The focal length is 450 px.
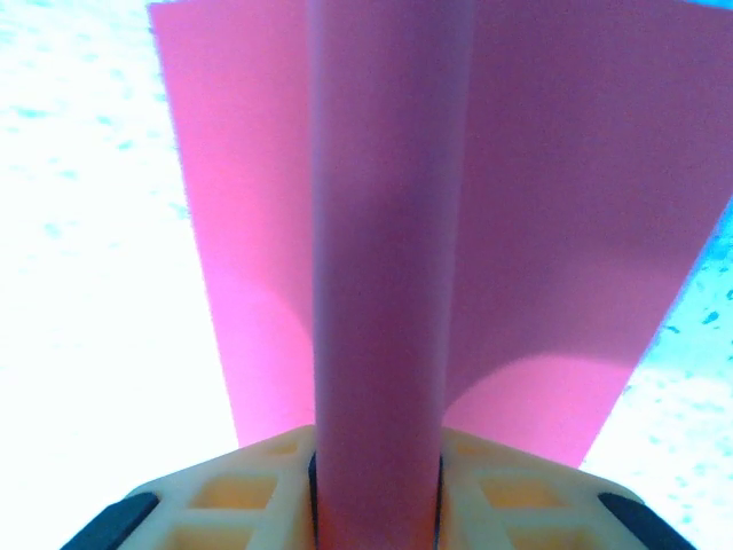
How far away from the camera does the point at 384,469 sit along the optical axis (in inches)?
2.64

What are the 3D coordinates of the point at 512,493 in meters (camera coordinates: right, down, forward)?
(0.022, 0.033, 0.069)

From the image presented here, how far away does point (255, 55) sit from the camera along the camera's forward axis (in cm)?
9.2

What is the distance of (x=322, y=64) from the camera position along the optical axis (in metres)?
0.053

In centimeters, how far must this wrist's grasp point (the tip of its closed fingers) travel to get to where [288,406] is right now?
4.1

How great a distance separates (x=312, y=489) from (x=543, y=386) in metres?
0.062

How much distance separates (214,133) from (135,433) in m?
0.116

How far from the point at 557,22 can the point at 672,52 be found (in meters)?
0.021

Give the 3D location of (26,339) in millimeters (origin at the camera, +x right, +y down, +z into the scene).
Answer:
(-121, 21, 158)

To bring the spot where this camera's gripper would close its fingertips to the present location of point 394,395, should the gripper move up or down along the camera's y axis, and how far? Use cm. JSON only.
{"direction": "up", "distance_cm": 1.8}

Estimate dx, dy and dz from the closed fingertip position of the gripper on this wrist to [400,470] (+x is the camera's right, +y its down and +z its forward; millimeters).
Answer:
(3, -6, -26)

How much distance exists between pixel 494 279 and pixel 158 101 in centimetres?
9.3

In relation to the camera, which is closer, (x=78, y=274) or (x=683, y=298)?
(x=683, y=298)

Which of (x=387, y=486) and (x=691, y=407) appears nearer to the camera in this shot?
(x=387, y=486)

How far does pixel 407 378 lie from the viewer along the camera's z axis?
0.063m

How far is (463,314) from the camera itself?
10.2 centimetres

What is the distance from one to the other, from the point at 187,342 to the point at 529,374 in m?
0.099

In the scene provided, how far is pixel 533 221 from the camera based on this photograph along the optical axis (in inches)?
3.67

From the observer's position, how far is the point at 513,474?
68 mm

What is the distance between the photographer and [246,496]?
0.229 feet

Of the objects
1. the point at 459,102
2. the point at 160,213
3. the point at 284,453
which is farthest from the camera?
the point at 160,213

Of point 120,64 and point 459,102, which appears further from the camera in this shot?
point 120,64

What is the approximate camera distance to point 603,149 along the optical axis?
86 millimetres

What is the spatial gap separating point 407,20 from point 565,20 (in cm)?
4.6

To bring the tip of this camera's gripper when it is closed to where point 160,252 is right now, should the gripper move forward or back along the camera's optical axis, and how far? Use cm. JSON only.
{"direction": "forward", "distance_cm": 3.5}

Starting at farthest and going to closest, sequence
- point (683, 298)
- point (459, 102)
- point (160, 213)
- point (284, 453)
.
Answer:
1. point (160, 213)
2. point (683, 298)
3. point (284, 453)
4. point (459, 102)

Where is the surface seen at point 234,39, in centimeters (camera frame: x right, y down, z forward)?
(-2.8, -5.0, 9.2)
